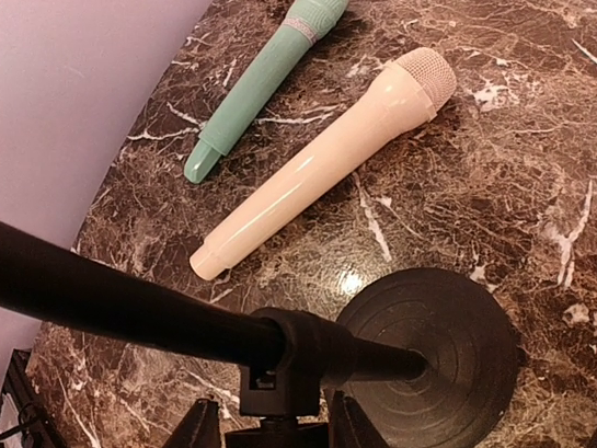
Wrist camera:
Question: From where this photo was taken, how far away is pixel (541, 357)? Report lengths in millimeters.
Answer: 172 millimetres

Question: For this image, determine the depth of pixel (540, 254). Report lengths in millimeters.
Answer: 191 millimetres

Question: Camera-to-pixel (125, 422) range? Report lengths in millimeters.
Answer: 283 millimetres

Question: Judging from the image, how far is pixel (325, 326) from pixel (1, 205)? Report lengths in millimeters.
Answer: 459 millimetres

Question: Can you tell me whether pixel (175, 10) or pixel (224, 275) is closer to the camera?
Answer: pixel (224, 275)

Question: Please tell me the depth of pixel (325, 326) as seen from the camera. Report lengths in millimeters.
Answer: 97 millimetres

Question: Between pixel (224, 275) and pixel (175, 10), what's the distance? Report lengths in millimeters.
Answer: 414 millimetres

